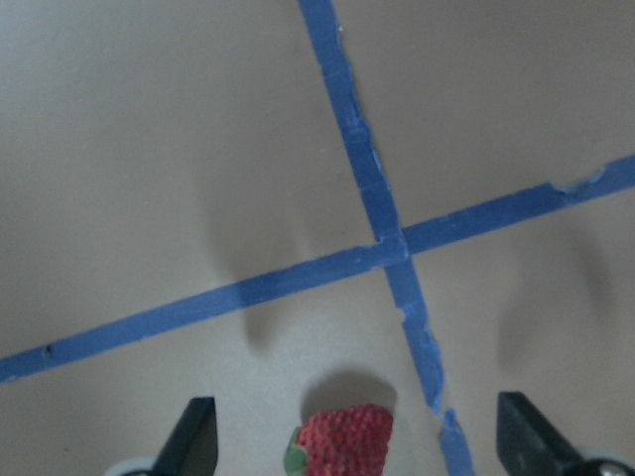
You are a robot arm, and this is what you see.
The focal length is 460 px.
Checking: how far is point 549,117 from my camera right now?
about 0.144 meters
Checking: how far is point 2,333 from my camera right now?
about 0.179 meters
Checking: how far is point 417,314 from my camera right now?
about 0.160 meters
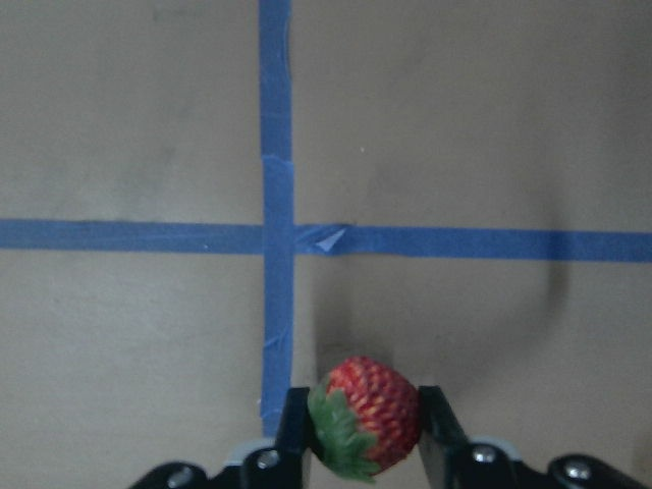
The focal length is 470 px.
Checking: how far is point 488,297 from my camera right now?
about 0.164 meters
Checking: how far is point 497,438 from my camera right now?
about 0.171 meters
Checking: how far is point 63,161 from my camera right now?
about 0.157 meters
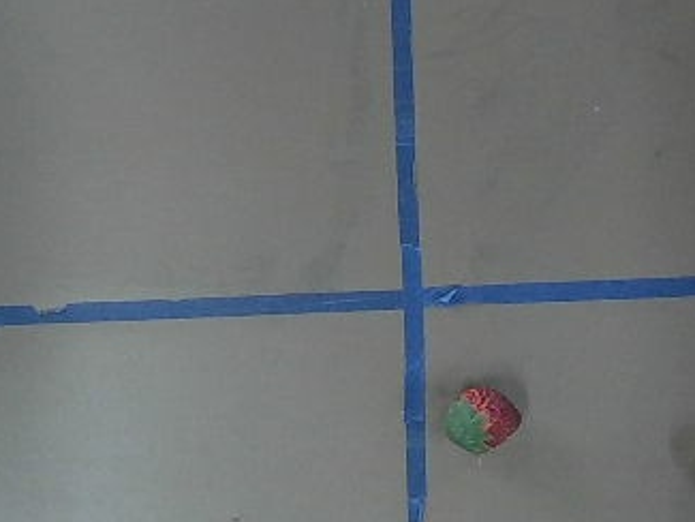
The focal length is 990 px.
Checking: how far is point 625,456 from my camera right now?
about 0.505 meters
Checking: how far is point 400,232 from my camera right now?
about 0.498 meters
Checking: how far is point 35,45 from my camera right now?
about 0.488 meters
